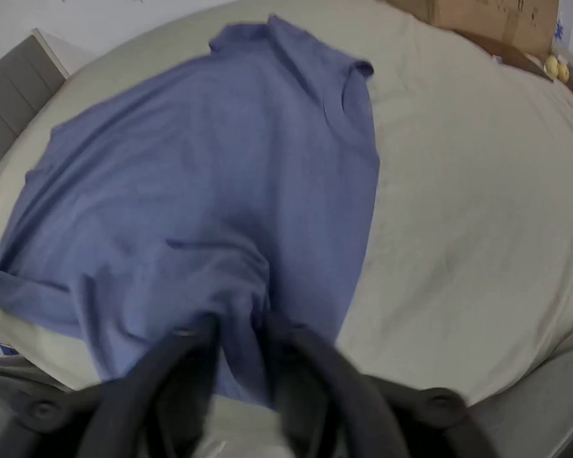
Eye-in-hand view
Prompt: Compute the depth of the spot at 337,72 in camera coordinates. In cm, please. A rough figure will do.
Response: 24 cm

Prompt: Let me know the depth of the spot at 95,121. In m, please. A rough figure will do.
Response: 0.29 m

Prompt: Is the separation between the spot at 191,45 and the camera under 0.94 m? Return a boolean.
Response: True

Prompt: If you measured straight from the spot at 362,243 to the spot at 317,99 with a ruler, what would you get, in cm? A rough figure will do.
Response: 15 cm

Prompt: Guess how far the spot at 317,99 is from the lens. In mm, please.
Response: 222 mm

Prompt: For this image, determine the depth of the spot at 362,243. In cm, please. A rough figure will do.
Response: 17 cm

